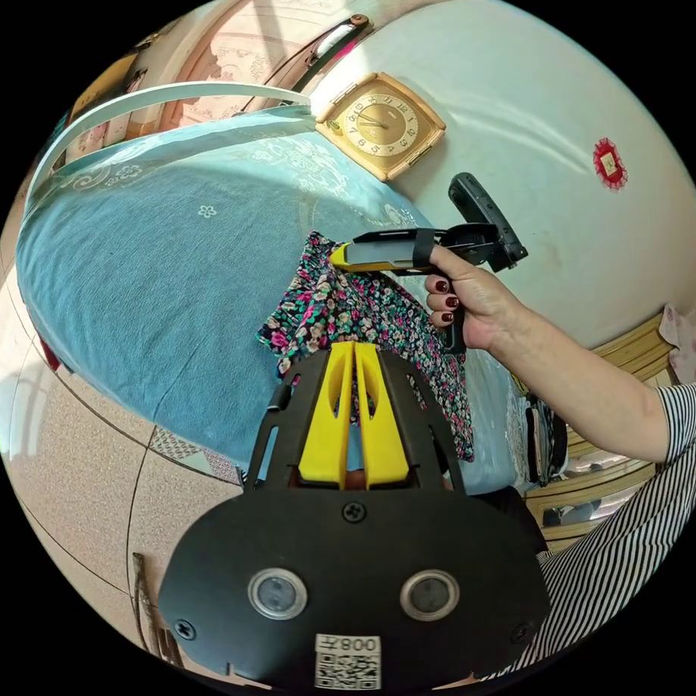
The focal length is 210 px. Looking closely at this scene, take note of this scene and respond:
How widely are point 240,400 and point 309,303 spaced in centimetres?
11.3

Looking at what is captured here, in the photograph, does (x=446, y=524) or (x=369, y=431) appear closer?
(x=446, y=524)

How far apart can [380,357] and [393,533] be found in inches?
3.18

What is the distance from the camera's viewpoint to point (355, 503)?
0.05m

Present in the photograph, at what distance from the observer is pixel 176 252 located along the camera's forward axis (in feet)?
0.56

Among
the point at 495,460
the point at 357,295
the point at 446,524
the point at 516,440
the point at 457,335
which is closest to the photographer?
the point at 446,524

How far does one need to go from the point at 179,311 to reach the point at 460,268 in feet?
0.86

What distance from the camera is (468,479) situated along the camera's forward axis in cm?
32.7

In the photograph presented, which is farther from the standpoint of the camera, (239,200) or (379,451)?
(239,200)

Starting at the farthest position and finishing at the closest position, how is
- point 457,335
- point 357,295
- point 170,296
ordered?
point 357,295 → point 457,335 → point 170,296

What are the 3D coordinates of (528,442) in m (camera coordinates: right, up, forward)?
(0.878, -0.451, 0.735)

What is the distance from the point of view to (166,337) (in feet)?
0.48

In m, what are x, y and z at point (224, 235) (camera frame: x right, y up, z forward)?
(-0.150, 0.136, 0.213)

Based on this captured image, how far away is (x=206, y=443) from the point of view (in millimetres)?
154

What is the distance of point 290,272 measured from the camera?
0.26 meters

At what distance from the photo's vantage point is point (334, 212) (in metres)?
0.38

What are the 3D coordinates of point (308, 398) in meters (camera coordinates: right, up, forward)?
(-0.016, -0.021, 0.086)

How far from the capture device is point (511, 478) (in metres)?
0.49

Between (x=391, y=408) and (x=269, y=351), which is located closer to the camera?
(x=391, y=408)

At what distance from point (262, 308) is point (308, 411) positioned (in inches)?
6.61

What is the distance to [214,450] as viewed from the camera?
0.16m

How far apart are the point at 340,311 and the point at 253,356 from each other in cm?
10.3

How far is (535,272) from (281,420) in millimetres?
1361
